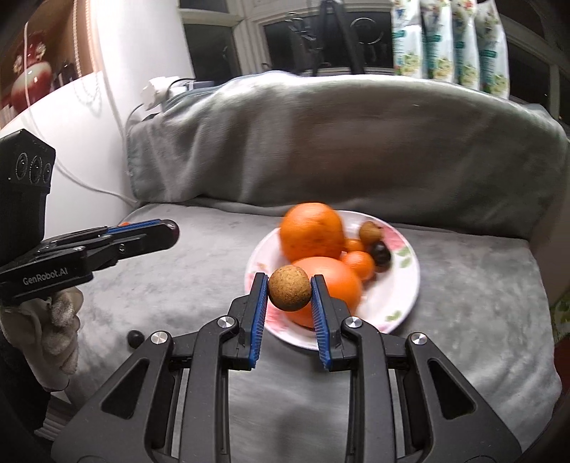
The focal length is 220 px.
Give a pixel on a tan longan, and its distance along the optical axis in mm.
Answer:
(289, 287), 107 mm

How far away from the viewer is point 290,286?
108 millimetres

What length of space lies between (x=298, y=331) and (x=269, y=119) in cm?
24.5

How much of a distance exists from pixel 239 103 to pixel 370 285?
0.919 ft

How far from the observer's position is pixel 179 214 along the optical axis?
1.333 feet

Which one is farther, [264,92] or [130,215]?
[130,215]

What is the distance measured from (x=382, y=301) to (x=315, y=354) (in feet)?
0.27

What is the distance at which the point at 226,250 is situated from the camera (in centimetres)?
30.5

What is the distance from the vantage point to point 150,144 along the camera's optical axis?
1.224 ft

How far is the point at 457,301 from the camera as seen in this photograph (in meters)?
0.17

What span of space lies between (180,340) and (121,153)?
55.4 centimetres

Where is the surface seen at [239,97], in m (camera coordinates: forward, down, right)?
(0.259, -0.174, -0.065)

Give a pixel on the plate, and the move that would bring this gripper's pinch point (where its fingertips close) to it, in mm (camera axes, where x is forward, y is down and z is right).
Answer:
[406, 285], offset (54, 22, 114)

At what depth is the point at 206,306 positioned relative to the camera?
234 mm

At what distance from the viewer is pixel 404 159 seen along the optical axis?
9.01 inches

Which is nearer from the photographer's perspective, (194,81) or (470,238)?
(470,238)

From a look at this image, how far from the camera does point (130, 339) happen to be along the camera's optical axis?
182 millimetres

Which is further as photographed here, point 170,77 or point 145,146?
point 145,146

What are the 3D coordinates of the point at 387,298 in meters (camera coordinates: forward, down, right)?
(0.188, 0.071, 0.097)
